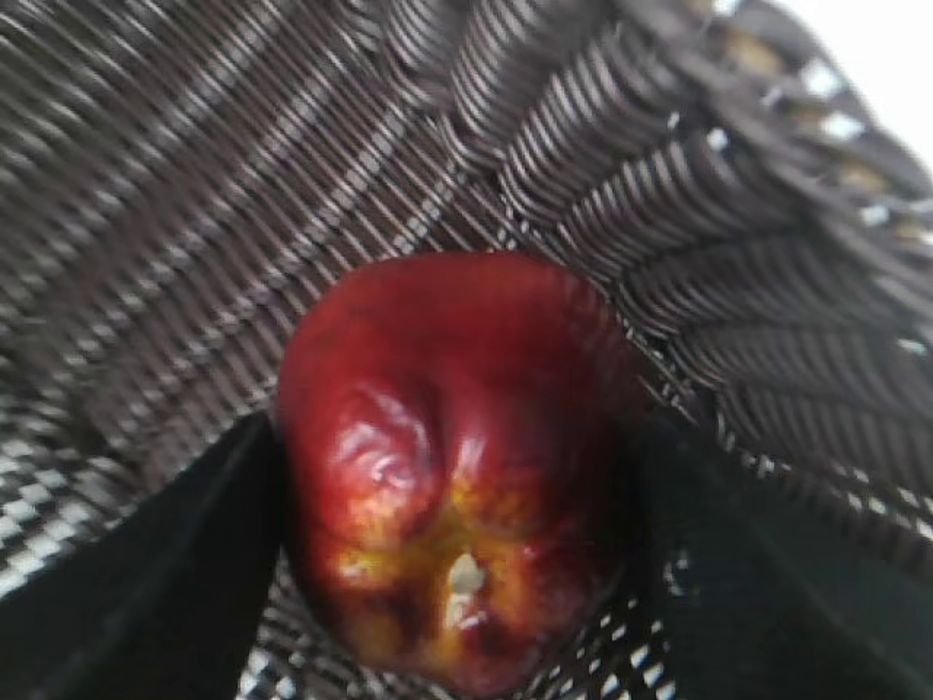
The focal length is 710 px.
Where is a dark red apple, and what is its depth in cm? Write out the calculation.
Pixel: (464, 407)
Edge pixels: (293, 475), (624, 475)
Apparent size = 624 − 293 = 331 px
Actual size ≈ 5.0 cm
Depth = focal length × actual size / apparent size = 710 × 5.0 / 331 = 10.7 cm
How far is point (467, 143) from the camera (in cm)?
17.8
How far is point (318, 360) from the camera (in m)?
0.108
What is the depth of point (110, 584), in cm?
7.3
